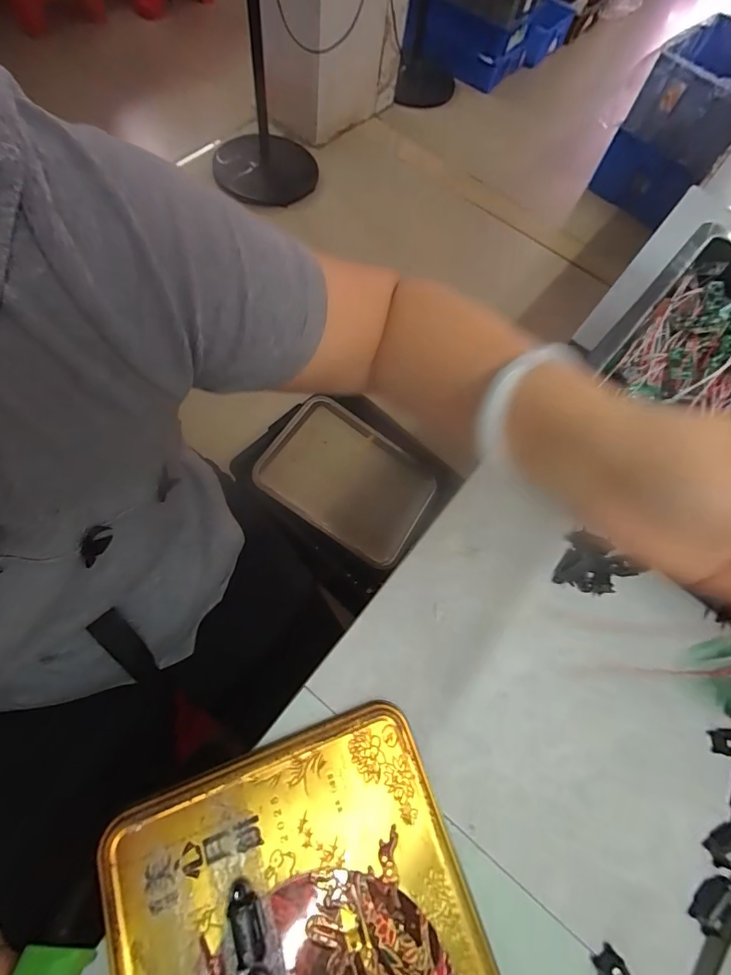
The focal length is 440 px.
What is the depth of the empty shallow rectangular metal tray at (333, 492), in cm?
94.9
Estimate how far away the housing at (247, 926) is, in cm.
24.1
